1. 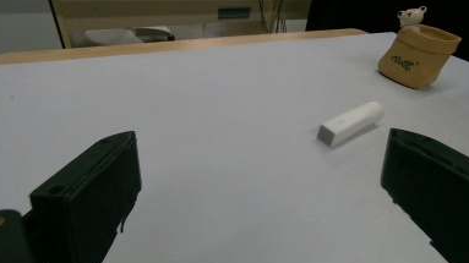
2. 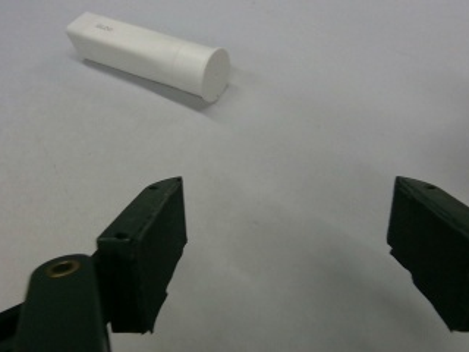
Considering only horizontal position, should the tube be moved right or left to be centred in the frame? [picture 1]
left

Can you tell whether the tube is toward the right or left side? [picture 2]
left

